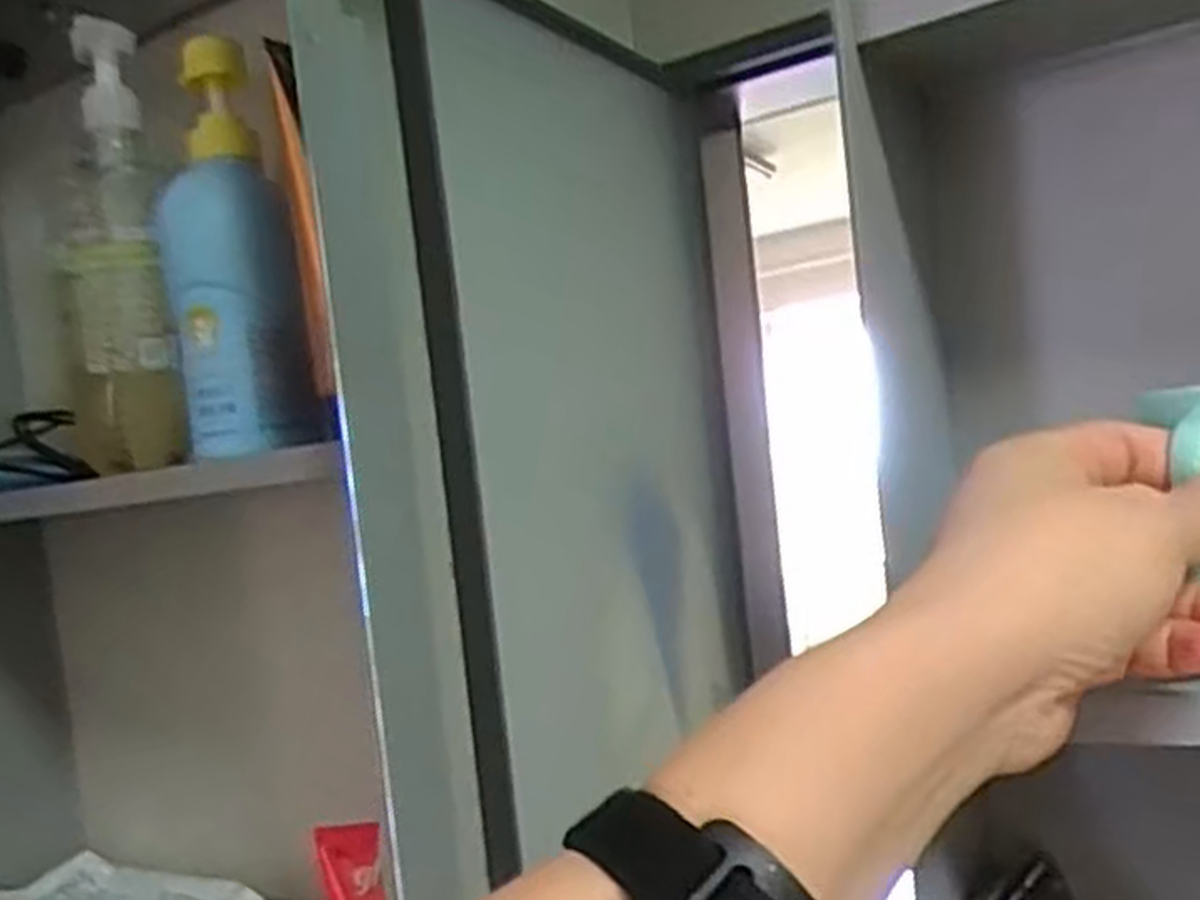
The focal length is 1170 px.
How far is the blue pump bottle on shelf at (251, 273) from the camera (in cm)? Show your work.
Endpoints: (189, 37), (264, 452)
Real size: about 22.8 cm
Size in pixels = sqrt((264 - 189)^2 + (452 - 37)^2) = 422 px
Depth = focal length * real size / size in pixels = 1170 * 22.8 / 422 = 63.2 cm
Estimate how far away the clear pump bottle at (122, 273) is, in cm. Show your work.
Endpoints: (80, 13), (136, 470)
Real size: about 25.9 cm
Size in pixels = sqrt((136 - 80)^2 + (470 - 13)^2) = 460 px
Depth = focal length * real size / size in pixels = 1170 * 25.9 / 460 = 65.9 cm
